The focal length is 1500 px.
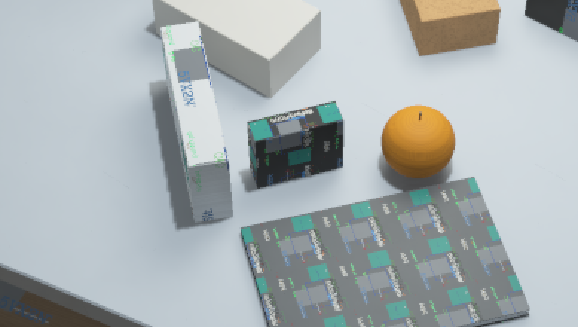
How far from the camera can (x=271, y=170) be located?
1.405 meters

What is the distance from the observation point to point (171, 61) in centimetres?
141.1

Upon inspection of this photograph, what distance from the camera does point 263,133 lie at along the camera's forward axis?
1373 millimetres

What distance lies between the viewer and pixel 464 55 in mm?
1524

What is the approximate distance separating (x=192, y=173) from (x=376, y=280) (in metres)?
0.191

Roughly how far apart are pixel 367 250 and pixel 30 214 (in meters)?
0.319

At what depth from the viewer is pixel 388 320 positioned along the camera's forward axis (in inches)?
51.79

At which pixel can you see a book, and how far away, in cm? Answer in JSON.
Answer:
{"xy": [381, 274], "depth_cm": 134.6}

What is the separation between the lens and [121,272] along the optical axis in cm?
136.5

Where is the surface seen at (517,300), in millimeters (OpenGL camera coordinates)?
(204, -122, -1325)

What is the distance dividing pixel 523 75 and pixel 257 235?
333 millimetres

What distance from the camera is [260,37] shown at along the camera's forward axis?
57.75 inches

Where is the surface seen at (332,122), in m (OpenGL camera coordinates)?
(0.040, 0.038, -1.379)

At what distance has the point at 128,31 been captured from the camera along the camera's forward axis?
1553mm

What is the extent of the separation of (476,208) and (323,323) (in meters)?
0.190
